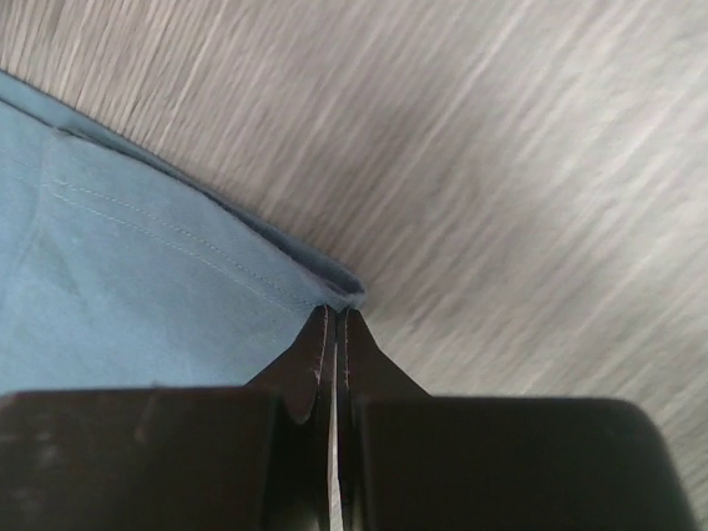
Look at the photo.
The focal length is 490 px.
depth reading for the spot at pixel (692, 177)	13 cm
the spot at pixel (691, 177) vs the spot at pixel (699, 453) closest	the spot at pixel (691, 177)
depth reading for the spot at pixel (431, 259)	14 cm
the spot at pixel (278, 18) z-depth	13 cm
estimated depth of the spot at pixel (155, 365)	18 cm
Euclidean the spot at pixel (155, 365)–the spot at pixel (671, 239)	17 cm
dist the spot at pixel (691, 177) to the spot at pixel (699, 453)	8 cm
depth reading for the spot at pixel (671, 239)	13 cm
